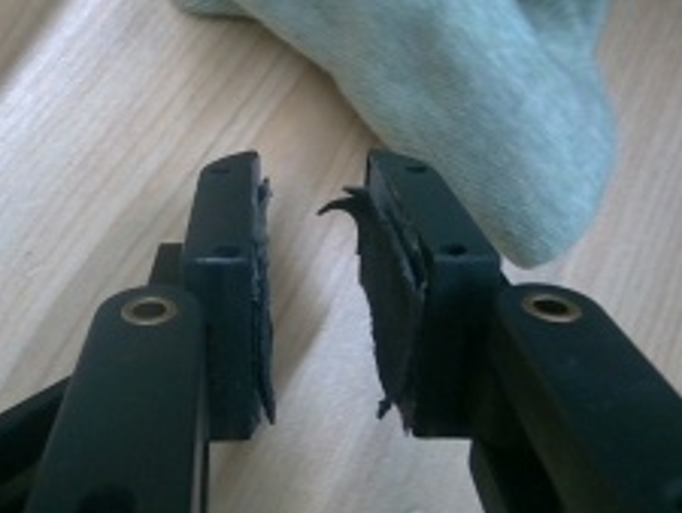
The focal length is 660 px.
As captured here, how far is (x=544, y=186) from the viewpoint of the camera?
0.10m

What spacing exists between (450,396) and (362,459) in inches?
1.76

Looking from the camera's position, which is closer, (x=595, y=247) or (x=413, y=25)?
(x=413, y=25)

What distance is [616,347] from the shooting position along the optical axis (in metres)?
0.07

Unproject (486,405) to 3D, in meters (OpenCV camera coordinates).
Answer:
(0.016, 0.016, 0.076)

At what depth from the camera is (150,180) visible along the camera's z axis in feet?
0.38

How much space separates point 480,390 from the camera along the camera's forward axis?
7.7 cm

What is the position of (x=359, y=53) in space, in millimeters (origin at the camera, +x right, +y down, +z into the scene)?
(3, -33, 104)

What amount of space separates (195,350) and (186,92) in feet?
0.23

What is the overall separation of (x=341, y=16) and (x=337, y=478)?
0.08m

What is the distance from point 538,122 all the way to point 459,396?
0.05m

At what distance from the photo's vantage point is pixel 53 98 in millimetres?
112

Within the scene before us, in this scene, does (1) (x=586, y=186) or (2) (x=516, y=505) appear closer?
(2) (x=516, y=505)

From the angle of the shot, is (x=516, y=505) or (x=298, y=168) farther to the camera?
(x=298, y=168)

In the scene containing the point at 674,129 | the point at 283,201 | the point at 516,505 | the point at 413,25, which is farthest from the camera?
the point at 674,129

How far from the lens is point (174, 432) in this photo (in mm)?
54

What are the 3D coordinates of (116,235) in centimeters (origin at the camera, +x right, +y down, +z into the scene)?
(-3.9, -0.4, 11.2)

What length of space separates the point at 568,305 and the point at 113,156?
8.0cm

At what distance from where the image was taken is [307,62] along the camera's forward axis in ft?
0.42

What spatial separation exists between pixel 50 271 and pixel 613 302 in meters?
0.11

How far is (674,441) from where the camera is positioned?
5.6cm

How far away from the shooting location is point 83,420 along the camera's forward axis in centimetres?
5.4

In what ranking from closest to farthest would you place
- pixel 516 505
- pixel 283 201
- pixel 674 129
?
pixel 516 505
pixel 283 201
pixel 674 129
